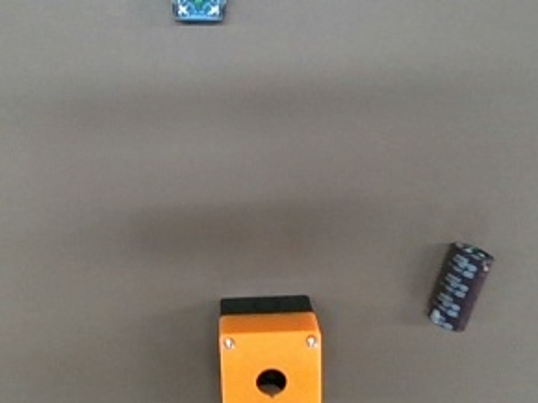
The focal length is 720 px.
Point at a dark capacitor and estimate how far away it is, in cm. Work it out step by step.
Location: (466, 266)
Edges: (441, 327), (473, 246)
Apparent size = √((473 - 441)² + (327 - 246)²) = 87 px
Real size ≈ 6.7 cm
Distance from the camera = focal length · real size / apparent size = 720 · 6.7 / 87 = 55.4 cm
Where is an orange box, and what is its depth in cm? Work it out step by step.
Location: (268, 337)
Edges: (222, 364), (320, 361)
Apparent size = √((320 - 222)² + (364 - 361)²) = 98 px
Real size ≈ 7.1 cm
Distance from the camera = focal length · real size / apparent size = 720 · 7.1 / 98 = 52.2 cm
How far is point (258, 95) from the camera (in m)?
0.53
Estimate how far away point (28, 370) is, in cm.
59.2
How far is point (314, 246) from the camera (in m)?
0.56
